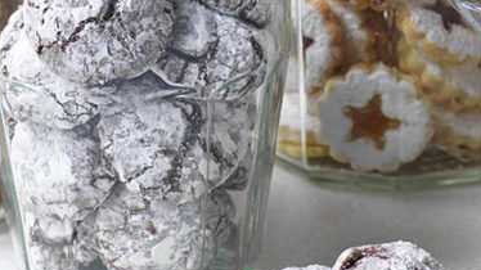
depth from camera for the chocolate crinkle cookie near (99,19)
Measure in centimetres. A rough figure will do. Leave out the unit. 52
